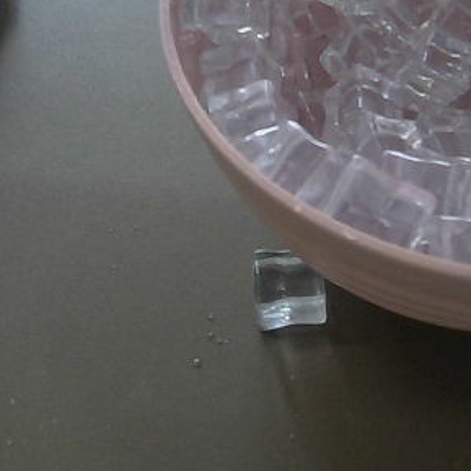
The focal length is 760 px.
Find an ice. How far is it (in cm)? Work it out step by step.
Pixel: (287, 287)
Edges: (255, 290), (323, 285)
Span in pixels = √((323 − 255)² + (290 − 285)²) = 68 px
Actual span ≈ 2.5 cm
Distance from the camera = focal length × actual span / span in pixels = 760 × 2.5 / 68 = 27.9 cm
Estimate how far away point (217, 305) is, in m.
0.270
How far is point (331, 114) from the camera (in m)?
0.245
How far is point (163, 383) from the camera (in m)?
0.255
